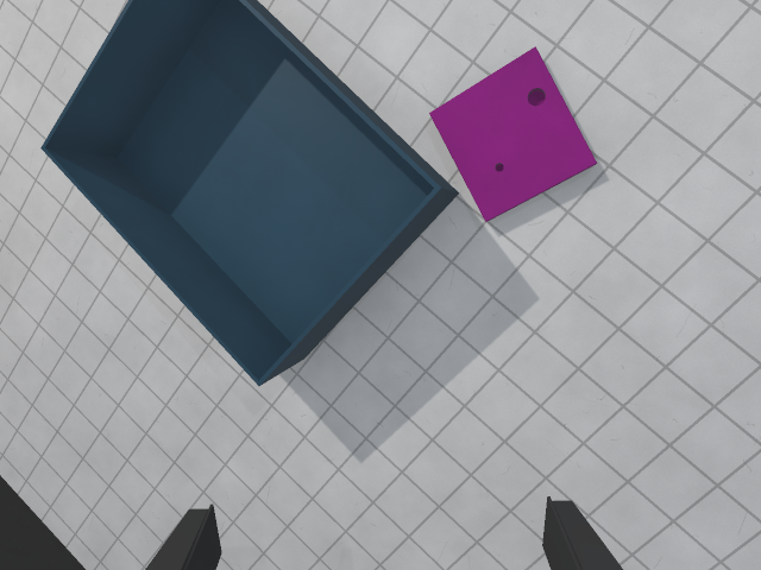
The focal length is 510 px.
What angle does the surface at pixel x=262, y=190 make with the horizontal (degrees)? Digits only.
0
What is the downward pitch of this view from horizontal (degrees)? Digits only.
71
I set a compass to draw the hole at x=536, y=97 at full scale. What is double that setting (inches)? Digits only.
0.4
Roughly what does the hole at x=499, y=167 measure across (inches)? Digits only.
0.2
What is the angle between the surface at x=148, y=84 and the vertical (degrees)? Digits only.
0
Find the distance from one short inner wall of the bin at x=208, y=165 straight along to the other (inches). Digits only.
8.7
